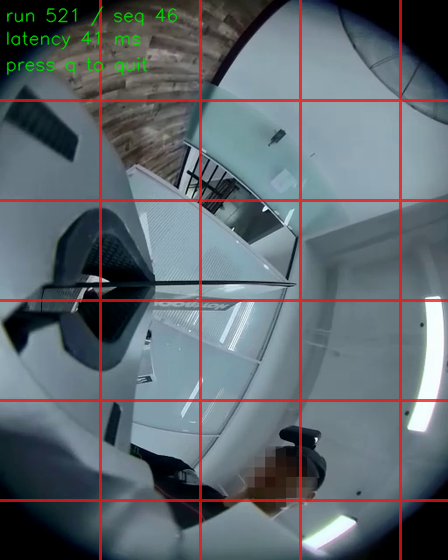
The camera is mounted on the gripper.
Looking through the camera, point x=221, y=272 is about 1.23 meters away.
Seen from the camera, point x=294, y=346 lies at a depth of 1.54 meters.
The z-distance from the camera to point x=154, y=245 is 0.98 meters.
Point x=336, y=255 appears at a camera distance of 1.91 meters.
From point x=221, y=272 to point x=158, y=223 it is 0.71 meters.
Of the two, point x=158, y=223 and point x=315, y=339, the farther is point x=315, y=339.
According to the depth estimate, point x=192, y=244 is 1.13 meters from the camera.
